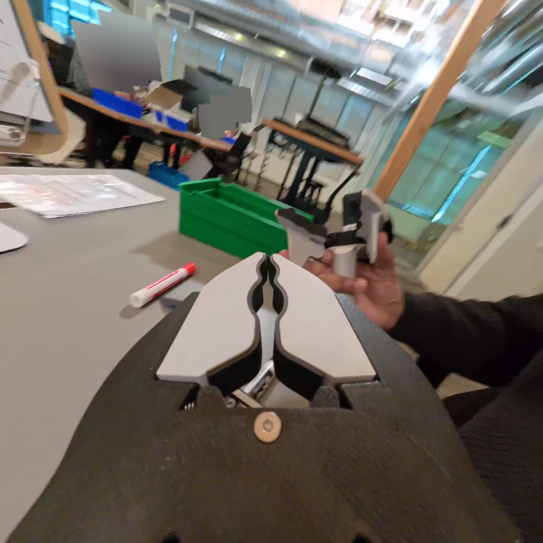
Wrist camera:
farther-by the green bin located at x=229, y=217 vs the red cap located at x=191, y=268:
7.8 centimetres
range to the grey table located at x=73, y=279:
28.3 centimetres
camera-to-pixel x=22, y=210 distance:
36.4 centimetres
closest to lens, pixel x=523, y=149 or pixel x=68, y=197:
Pixel x=68, y=197
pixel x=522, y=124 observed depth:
280.7 centimetres
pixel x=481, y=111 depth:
378.3 centimetres
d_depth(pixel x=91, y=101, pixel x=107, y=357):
163.6 centimetres
